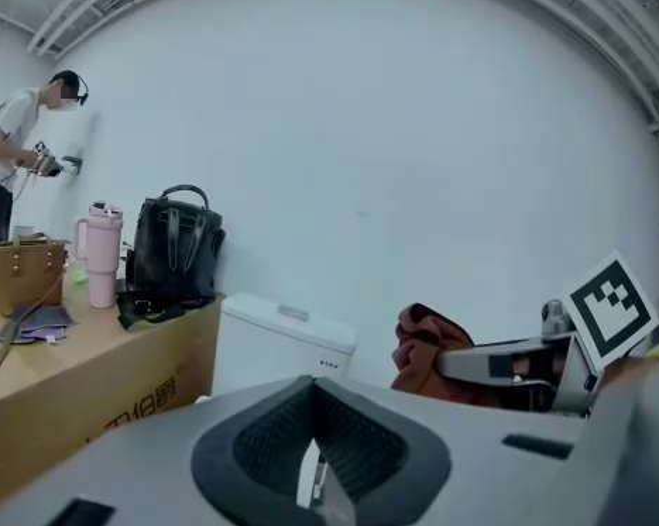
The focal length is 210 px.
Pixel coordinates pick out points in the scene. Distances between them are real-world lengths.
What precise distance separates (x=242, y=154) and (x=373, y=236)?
546 millimetres

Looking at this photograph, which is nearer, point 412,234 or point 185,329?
point 185,329

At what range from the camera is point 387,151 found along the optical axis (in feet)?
2.14

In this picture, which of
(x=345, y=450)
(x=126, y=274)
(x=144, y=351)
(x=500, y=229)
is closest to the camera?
(x=345, y=450)

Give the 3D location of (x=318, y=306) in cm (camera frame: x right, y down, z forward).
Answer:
(-3.6, 14.4, 68.7)

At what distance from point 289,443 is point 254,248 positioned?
68.0 centimetres

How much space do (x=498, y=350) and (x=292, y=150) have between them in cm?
74.8

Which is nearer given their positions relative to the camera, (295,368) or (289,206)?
(295,368)

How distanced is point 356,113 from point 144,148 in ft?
3.13

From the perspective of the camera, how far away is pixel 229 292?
71.5cm

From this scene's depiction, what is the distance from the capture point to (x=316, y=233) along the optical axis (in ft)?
2.23

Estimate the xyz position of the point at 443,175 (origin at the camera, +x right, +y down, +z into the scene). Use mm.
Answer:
(376, -290, 642)

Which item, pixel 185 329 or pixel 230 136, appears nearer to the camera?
pixel 185 329

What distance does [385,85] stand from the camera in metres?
0.64

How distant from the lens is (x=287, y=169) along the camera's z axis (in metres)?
0.68

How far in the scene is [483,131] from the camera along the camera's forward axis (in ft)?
2.05

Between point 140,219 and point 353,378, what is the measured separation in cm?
82.7

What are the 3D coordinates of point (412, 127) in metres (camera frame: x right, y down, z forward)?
(0.284, -0.459, 0.642)

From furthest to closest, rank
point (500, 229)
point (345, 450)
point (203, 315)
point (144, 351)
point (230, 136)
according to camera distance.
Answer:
point (230, 136)
point (500, 229)
point (203, 315)
point (144, 351)
point (345, 450)

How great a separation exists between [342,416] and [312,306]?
2.033ft

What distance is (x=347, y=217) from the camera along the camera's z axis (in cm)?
67.0

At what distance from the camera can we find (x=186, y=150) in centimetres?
71.3

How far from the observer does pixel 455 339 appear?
19.3 cm
